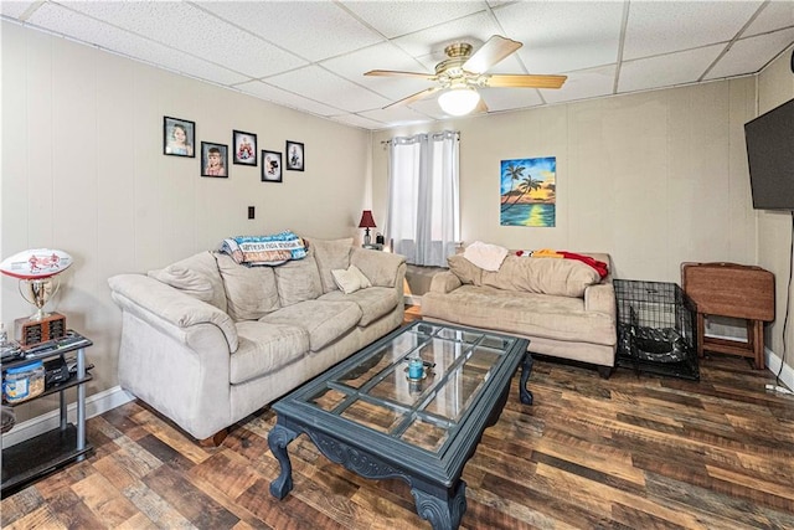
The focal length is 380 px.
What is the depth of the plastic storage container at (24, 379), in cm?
181.2
